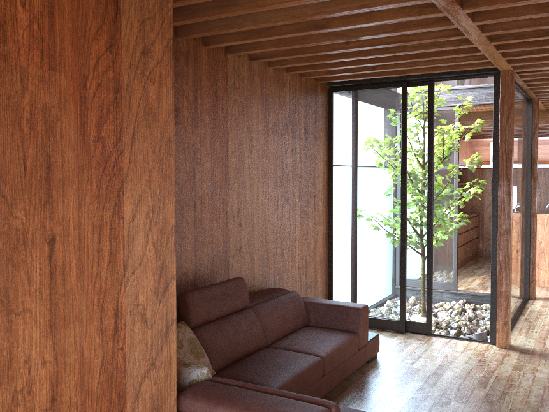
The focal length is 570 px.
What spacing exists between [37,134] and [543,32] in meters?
3.08

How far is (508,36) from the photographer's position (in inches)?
140

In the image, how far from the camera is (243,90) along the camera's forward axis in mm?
4131

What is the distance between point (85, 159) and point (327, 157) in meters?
3.78

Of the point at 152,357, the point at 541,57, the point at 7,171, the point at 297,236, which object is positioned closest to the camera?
the point at 7,171

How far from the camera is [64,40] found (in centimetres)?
175

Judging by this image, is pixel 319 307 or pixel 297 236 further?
pixel 297 236

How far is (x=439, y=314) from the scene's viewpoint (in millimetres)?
6366

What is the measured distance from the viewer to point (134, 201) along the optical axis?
2.03m

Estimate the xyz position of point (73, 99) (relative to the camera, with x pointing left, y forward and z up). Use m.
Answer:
(0.63, 1.78, 0.33)

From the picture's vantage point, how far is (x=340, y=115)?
5.36 m

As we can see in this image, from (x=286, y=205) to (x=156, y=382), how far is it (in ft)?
8.96

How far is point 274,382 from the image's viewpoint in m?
3.13

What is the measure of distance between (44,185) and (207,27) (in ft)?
6.41

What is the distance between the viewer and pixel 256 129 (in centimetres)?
431

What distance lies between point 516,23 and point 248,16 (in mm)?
1559

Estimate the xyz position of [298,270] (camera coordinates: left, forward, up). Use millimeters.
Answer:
(-213, 4968, -562)

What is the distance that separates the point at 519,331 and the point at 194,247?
10.8ft

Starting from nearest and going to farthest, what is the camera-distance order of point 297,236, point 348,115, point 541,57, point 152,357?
point 152,357 < point 541,57 < point 297,236 < point 348,115

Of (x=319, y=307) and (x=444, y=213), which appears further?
(x=444, y=213)

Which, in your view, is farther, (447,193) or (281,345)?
(447,193)

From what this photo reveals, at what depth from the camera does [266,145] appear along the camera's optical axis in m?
4.44

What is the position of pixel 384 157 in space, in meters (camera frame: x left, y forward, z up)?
(-1.01, 5.17, 0.44)
